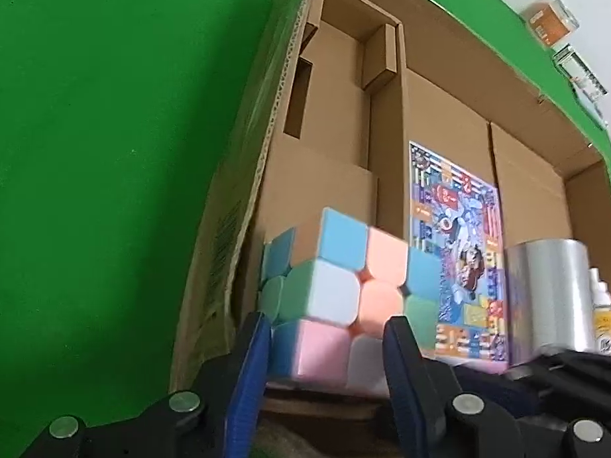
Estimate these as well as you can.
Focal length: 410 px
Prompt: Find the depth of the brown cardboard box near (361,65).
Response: 263 millimeters.

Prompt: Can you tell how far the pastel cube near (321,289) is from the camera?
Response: 120 millimeters.

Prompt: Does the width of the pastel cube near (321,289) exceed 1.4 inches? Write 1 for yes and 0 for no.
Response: 0

